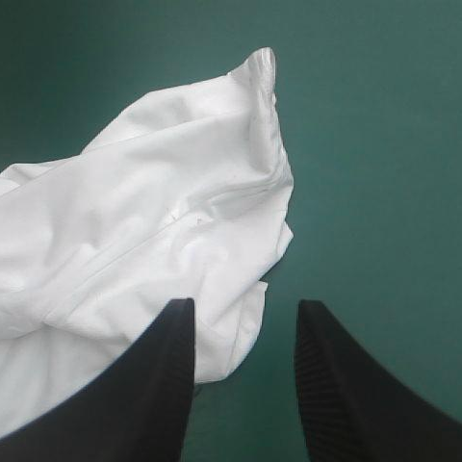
- How far away along the pointing direction is the white cloth at <61, 255> from the gripper fingertips?
Options: 42.6 centimetres | 20.7 centimetres
- 20.7 centimetres
- Does the end effector need a leftward or rightward shift to align with the white cloth at <61, 255>?
Options: right | left
- left
